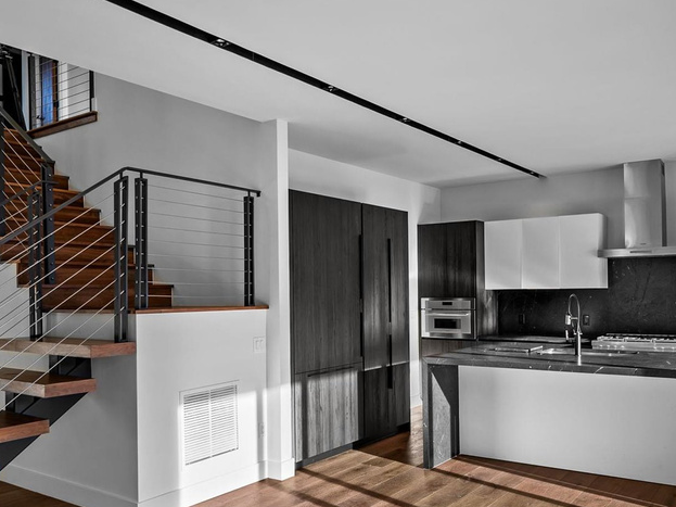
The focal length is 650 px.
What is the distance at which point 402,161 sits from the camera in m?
6.50

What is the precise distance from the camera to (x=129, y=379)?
4.01 metres

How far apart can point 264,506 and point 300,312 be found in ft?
4.88

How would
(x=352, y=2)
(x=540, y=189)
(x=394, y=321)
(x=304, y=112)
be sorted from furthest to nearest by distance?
(x=540, y=189) > (x=394, y=321) > (x=304, y=112) > (x=352, y=2)

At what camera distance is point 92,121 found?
6283 mm

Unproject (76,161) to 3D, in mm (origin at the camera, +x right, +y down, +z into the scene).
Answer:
(-2466, -865, 6492)

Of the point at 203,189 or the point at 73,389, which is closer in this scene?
the point at 73,389

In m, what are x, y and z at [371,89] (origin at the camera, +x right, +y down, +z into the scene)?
(0.22, -1.03, 4.20)

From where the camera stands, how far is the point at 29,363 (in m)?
4.69

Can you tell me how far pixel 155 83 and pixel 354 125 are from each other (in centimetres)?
156

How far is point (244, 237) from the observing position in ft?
16.1

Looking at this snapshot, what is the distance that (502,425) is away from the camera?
194 inches

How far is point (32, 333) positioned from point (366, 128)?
2.80m

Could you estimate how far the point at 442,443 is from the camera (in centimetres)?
490

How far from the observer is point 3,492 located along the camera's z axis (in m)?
4.59

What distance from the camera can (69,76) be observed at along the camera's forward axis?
22.2 ft

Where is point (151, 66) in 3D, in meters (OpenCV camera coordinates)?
(-1.04, -1.05, 3.85)

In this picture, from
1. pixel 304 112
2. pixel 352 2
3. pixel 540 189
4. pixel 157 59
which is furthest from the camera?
pixel 540 189

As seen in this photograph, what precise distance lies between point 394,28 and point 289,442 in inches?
118

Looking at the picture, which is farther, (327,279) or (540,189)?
(540,189)

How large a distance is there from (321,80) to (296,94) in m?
0.31

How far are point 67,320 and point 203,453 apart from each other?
125 cm

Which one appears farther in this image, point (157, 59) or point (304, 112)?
point (304, 112)
